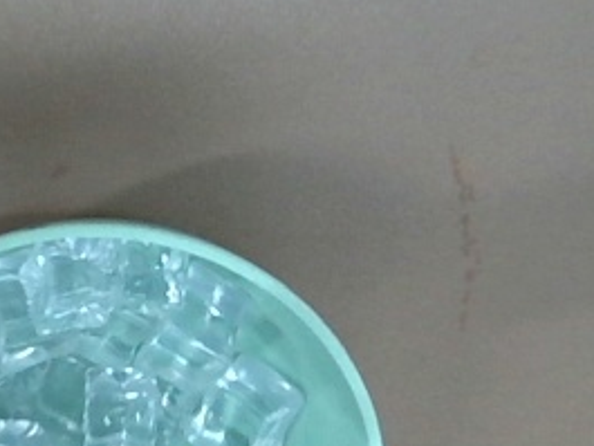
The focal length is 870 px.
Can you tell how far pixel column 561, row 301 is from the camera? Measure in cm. Depth: 26.3 cm.
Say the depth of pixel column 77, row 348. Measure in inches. 8.4 in, roughly.
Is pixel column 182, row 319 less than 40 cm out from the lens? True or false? True.
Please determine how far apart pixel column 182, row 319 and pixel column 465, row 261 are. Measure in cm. That's roughly 8.6 cm.
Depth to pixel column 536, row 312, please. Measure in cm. 26.3 cm or so.
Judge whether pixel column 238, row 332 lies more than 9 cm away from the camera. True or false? True.
